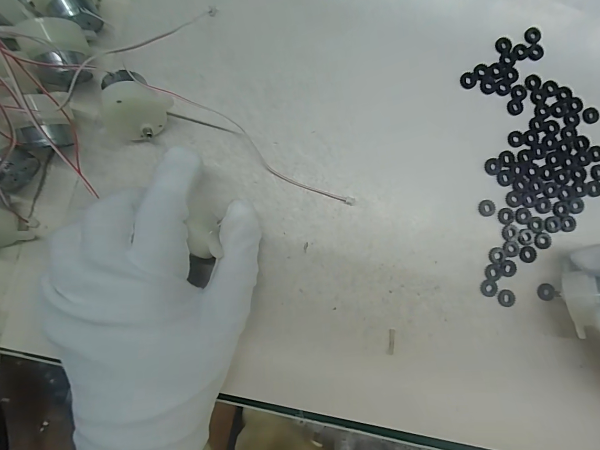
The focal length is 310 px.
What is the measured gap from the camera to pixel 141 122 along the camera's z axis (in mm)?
175

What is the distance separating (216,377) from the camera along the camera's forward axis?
0.509ft

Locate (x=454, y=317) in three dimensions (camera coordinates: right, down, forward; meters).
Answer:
(0.098, 0.058, 0.193)

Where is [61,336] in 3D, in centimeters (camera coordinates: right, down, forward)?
(-11.0, 5.2, 14.1)

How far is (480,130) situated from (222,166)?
0.561 ft

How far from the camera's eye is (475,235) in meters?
0.199

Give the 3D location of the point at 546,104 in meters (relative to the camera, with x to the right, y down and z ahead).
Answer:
(0.166, -0.081, 0.206)

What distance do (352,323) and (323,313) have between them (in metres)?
0.019

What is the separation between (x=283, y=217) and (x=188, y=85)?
0.102m

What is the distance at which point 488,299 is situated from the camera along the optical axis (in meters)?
0.196

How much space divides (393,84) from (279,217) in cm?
11.7

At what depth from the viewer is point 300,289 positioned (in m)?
0.189

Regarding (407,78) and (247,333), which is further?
(407,78)

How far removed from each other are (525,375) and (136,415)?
0.222m

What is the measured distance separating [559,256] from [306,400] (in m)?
0.186

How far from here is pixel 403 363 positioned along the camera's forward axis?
187 mm

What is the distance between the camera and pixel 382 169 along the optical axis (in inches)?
7.78

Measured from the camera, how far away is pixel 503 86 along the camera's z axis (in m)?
0.205

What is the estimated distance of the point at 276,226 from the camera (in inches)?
7.56
